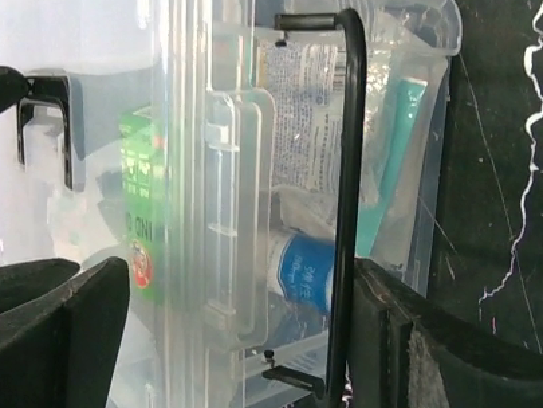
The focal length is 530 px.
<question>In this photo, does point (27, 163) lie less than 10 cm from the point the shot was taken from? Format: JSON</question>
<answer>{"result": false}</answer>
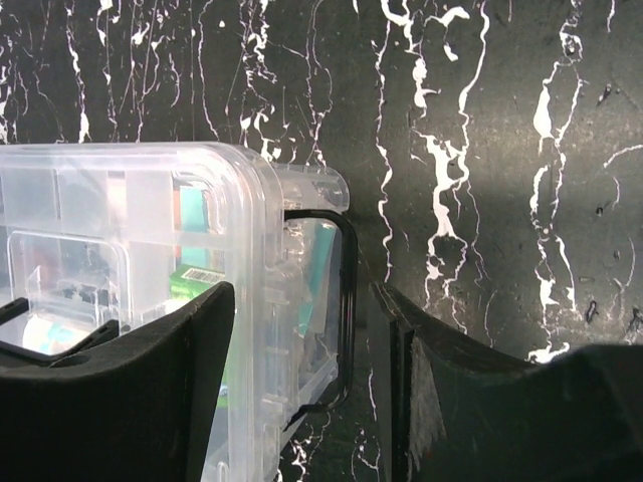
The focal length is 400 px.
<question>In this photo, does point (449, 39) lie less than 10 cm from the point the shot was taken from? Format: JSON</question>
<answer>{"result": false}</answer>
